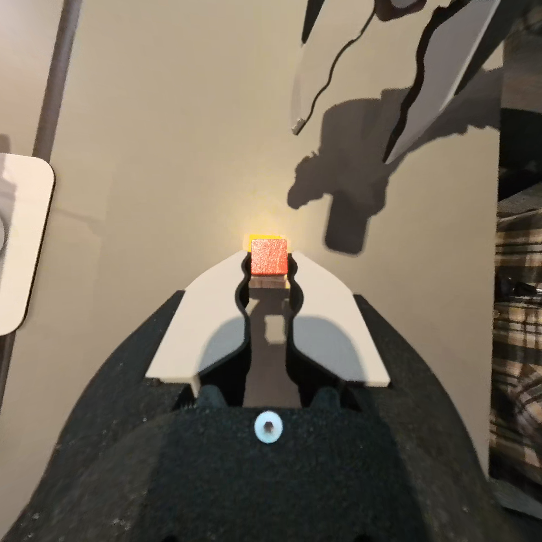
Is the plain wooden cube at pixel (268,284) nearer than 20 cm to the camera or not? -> Nope.
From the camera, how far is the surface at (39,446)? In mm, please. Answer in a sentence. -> The surface at (39,446) sits 269 mm from the camera.
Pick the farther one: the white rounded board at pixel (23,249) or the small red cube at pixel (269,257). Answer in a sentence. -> Out of the white rounded board at pixel (23,249) and the small red cube at pixel (269,257), the one further from the camera is the white rounded board.
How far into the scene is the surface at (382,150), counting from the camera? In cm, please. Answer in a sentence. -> The distance between the lens and the surface at (382,150) is 29.4 cm.
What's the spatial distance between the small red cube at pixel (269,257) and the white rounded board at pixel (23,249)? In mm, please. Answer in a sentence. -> A string stretched from the small red cube at pixel (269,257) to the white rounded board at pixel (23,249) would measure 346 mm.
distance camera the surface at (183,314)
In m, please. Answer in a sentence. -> The surface at (183,314) sits 0.082 m from the camera.
